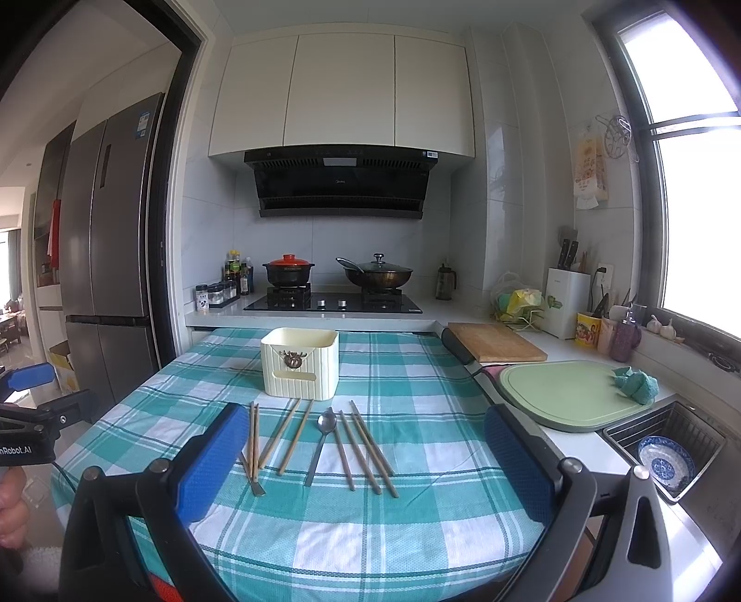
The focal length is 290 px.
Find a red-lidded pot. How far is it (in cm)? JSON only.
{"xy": [289, 270], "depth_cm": 124.8}
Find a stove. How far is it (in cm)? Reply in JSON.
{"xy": [281, 297], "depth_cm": 127.7}
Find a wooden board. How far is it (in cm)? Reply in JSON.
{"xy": [487, 341], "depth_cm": 75.9}
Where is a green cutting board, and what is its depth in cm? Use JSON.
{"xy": [577, 396], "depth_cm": 44.5}
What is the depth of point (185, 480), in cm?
6.2
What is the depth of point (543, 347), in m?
0.772
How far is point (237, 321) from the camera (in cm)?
104.5
